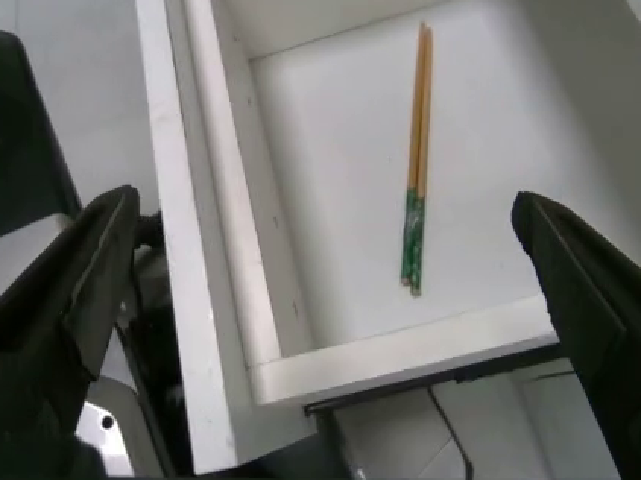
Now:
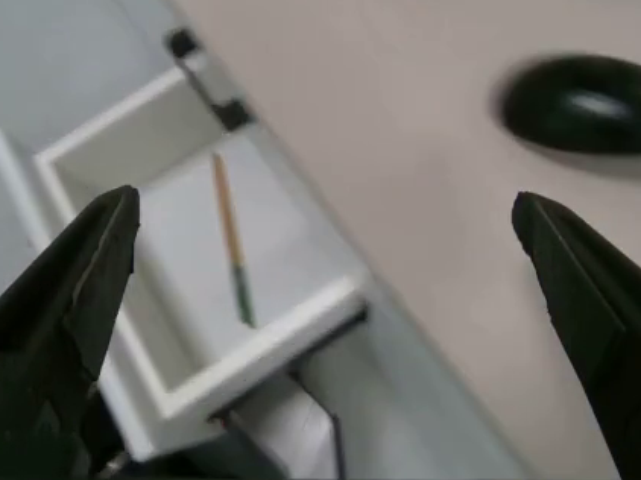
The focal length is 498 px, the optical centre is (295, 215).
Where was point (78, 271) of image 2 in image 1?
on the gripper
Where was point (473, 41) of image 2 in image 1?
out of view
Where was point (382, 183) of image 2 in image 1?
out of view
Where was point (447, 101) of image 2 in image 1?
out of view
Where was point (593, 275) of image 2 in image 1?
on the gripper
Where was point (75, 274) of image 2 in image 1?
on the gripper
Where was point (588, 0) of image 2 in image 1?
out of view
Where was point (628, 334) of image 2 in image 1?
on the gripper
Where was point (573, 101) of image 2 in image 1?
out of view
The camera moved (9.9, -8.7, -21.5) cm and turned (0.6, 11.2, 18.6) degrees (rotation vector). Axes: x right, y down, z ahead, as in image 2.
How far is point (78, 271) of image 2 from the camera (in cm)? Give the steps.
Same point in image 1: it moves with the camera, so can't triangulate
Depth by eye ≈ 8.9 cm
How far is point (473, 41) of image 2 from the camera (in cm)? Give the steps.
Same point in image 1: out of view, so can't triangulate
Depth by eye ≈ 17.3 cm
